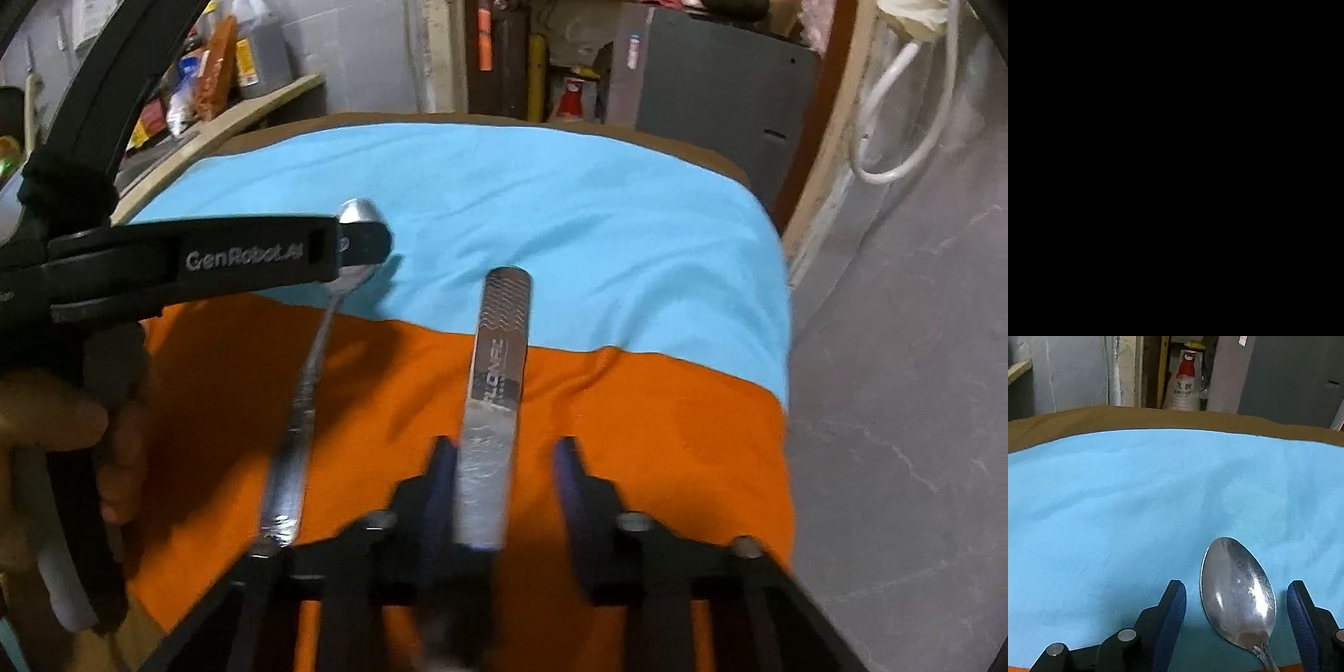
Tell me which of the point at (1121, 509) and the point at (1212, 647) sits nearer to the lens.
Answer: The point at (1212, 647).
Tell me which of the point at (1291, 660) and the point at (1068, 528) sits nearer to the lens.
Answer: The point at (1291, 660).
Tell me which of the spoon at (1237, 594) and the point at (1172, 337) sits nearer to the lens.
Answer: The spoon at (1237, 594).
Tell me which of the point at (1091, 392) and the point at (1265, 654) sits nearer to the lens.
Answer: The point at (1265, 654).
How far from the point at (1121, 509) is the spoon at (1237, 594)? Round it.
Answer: Approximately 7 cm.
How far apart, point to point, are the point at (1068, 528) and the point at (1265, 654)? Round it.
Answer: Approximately 12 cm.
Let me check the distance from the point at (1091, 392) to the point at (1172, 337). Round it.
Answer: Approximately 123 cm.
